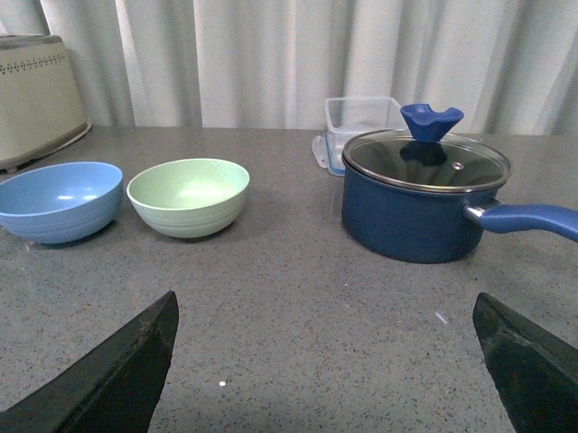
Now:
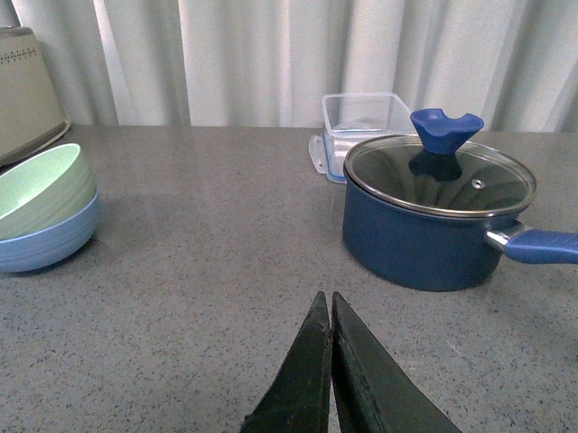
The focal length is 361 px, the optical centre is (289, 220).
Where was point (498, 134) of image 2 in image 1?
[490, 136]
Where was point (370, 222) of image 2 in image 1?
[365, 201]
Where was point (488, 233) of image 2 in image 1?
[466, 207]
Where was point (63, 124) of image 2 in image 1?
[85, 124]
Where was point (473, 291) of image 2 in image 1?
[457, 264]
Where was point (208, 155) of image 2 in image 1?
[218, 152]
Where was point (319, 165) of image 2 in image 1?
[321, 160]
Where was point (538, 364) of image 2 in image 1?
hidden
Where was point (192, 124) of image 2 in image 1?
[204, 125]
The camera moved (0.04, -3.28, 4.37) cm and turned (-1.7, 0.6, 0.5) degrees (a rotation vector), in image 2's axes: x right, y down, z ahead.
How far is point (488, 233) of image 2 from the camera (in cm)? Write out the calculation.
Match in image 1: (466, 207)
Lens distortion: small
Without the rotation = (466, 207) rotated by (1.7, -0.6, -0.5) degrees = (461, 195)
Parallax in y = 195 - 233 = -38 px
Pixels from centre = 195 - 220 = -25 px
Depth = (focal length · move down - pixels from centre · move ahead) / parallax = (361 · (-3.28) - (-25) · 4.37) / (-38) = (-1184.08 - (-109.25)) / (-38) = -1074.83 / (-38) = 28.3 cm
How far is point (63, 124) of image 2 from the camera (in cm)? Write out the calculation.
Match in image 1: (85, 124)
Lens distortion: small
Without the rotation = (85, 124) rotated by (1.7, -0.6, -0.5) degrees = (77, 114)
Parallax in x = 77 - 63 = 14 px
Pixels from centre = 77 - 289 = -212 px
Depth = (focal length · move right - pixels from centre · move ahead) / parallax = (361 · 0.04 - (-212) · 4.37) / 14 = (14.44 - (-926.44)) / 14 = 940.88 / 14 = 67.2 cm
